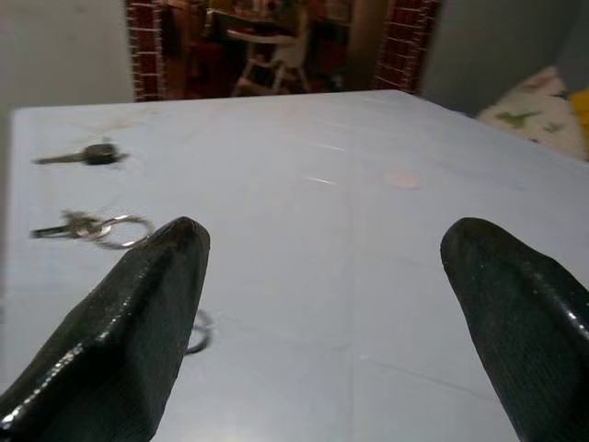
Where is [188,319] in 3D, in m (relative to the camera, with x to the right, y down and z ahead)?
(-0.024, 0.023, 0.085)

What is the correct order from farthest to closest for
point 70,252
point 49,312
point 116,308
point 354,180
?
point 354,180, point 70,252, point 49,312, point 116,308

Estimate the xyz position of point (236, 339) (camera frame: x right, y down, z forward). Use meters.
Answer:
(-0.034, 0.073, 0.224)

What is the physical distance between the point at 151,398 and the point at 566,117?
1285 millimetres

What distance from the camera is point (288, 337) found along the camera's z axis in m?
0.230

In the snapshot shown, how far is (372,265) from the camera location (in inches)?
11.90

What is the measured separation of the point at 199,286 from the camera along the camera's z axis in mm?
95

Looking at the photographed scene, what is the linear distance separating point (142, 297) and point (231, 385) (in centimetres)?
15.4

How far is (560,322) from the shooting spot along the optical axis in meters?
0.062

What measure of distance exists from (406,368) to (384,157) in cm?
34.7

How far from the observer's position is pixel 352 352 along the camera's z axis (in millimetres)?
226

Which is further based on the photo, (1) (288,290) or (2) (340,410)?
(1) (288,290)

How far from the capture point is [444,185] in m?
0.459

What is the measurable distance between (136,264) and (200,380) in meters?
0.151

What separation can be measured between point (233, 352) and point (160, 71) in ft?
2.886

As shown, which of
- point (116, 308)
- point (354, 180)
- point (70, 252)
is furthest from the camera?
point (354, 180)

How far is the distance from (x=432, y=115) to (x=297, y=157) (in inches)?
19.25

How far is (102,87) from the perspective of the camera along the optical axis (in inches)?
35.62

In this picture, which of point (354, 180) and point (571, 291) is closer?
point (571, 291)

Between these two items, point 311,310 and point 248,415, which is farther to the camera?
point 311,310

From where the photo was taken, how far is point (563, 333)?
0.061 m

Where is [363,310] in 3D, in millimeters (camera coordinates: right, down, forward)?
(48, 64, 257)

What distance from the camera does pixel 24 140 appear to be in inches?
17.30
